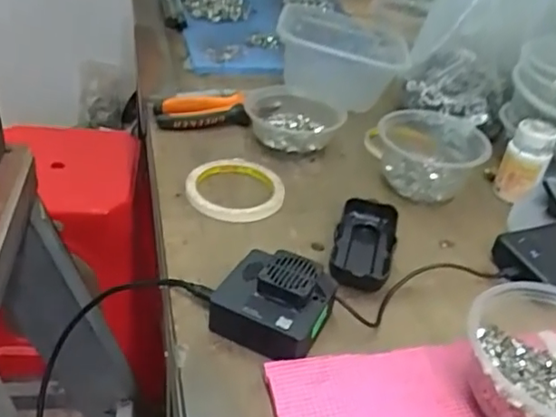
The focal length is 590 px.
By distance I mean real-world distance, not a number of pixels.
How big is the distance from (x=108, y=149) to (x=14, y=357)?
0.416m

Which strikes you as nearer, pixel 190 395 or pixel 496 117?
pixel 190 395

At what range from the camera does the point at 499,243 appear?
535mm

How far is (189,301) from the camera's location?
470mm

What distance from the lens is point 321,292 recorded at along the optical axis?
1.454ft

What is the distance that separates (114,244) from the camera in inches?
39.75

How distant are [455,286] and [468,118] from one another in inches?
11.16

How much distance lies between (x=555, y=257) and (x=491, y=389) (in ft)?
0.649

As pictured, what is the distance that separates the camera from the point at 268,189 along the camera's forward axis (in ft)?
1.923

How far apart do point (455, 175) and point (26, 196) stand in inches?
18.93

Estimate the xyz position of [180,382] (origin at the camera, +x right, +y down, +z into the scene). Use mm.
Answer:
(-68, 121, 412)

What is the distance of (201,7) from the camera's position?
989 millimetres

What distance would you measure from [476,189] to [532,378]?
0.271 m

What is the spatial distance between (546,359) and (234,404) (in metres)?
0.228

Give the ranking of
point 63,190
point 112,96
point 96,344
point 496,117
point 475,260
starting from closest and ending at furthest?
point 475,260
point 496,117
point 96,344
point 63,190
point 112,96

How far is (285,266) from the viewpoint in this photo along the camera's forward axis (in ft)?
1.467

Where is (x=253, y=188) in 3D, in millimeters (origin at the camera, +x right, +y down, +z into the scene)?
(-25, -20, 593)

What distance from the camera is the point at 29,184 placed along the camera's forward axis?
0.677 metres

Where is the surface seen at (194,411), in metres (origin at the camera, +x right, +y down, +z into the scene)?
(-0.055, 0.134, 0.391)

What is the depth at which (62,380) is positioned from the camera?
0.967m

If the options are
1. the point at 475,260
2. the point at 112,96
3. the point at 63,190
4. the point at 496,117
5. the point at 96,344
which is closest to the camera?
the point at 475,260

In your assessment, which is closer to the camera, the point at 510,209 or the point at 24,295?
the point at 510,209
